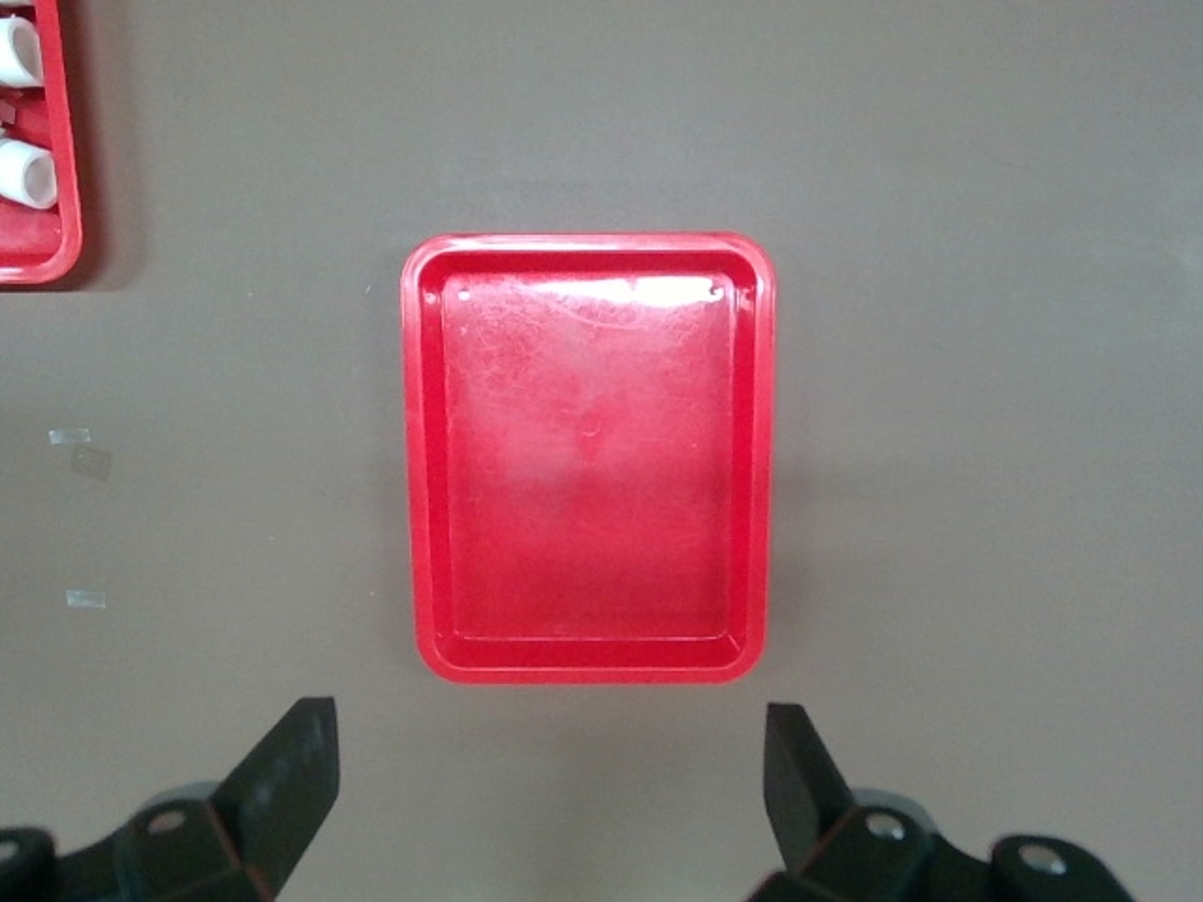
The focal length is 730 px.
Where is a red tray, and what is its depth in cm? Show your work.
Location: (591, 371)
Edge pixels: (587, 235), (587, 681)
Apparent size = 681 − 235 = 446 px
Real size ≈ 32.9 cm
Depth = focal length × real size / apparent size = 730 × 32.9 / 446 = 53.8 cm
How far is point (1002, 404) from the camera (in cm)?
54.9
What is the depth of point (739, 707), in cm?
58.5
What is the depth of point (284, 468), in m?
0.562
